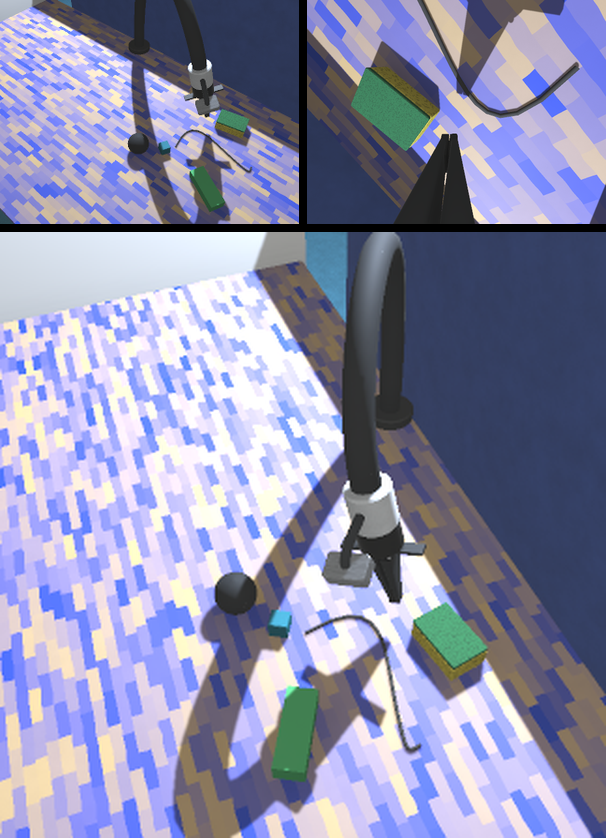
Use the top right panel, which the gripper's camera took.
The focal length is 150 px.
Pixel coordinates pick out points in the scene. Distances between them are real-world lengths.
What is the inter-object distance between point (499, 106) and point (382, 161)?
22.1cm

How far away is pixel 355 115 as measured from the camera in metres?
0.247

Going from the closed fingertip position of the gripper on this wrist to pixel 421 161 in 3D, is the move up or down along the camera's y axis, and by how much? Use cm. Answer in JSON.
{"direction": "down", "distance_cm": 4.9}

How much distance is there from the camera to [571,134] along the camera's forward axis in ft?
0.550

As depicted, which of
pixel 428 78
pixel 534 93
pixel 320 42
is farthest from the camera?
pixel 320 42

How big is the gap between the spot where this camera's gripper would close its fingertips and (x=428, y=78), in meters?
0.090

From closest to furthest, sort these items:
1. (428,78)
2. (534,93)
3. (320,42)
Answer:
(534,93) < (428,78) < (320,42)

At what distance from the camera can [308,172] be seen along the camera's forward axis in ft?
1.051

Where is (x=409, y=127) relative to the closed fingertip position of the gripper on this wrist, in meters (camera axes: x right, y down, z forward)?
(-0.050, -0.011, 0.030)

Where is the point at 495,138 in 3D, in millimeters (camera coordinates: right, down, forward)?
(51, 33, 193)

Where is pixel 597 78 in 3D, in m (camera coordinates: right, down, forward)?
(0.137, -0.033, 0.146)

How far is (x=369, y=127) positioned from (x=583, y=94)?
29.0 centimetres

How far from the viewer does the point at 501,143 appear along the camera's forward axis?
0.633ft

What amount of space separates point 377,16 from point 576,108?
254mm

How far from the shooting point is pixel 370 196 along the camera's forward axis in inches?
14.84

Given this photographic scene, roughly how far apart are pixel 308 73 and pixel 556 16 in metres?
0.353

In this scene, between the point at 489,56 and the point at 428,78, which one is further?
the point at 428,78

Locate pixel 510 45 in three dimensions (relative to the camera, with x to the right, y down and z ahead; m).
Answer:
(0.056, -0.070, 0.158)

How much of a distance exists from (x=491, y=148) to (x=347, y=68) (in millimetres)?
239

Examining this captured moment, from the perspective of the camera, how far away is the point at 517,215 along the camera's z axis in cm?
22.0

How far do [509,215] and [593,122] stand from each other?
0.562ft

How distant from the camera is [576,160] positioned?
0.573 feet

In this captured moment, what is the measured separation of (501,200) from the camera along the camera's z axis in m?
0.220

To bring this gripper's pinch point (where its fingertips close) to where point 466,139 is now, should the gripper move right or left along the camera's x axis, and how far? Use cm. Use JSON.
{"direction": "right", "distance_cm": 2.1}

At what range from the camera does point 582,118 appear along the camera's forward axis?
160mm

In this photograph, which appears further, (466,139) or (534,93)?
(466,139)

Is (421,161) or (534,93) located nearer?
(534,93)
